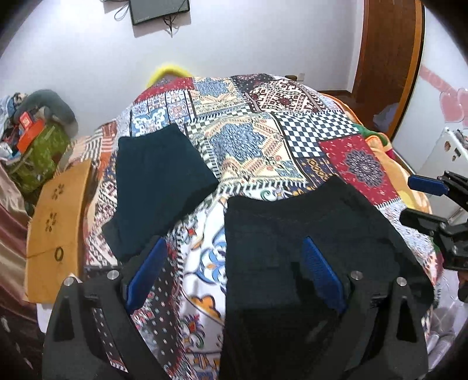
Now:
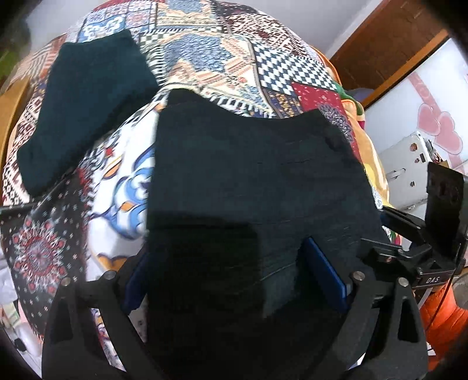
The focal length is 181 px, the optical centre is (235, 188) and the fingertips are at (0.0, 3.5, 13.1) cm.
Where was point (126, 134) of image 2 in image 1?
[202, 219]
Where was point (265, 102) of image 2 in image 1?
[299, 172]
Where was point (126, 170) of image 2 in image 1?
[207, 244]
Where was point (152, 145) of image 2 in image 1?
[223, 226]
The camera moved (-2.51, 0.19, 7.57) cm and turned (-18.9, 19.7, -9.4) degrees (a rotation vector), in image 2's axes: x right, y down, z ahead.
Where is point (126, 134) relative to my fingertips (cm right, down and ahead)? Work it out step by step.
Match in image 1: (202, 219)
Lens distortion: too large to triangulate
Depth ≈ 14.4 cm
Right of the camera ≈ -10.3 cm
Down from the camera ≈ -5.1 cm
Offset = (right, down, depth) - fingertips = (-10.3, -5.1, 14.4) - (0.0, 3.5, 13.1) = (-10.3, -8.6, 1.3) cm
Would the fingertips close on that exact spot? no
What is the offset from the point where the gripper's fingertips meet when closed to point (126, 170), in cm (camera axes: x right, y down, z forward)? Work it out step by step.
Match in image 1: (207, 244)
Lens distortion: too large to triangulate
Depth ≈ 12.4 cm
Right of the camera ≈ -8.6 cm
Down from the camera ≈ -1.4 cm
Offset = (right, down, depth) - fingertips = (-8.6, -1.4, 12.4) - (0.0, 3.5, 13.1) = (-8.6, -4.9, -0.7) cm
Would the fingertips close on that exact spot? no
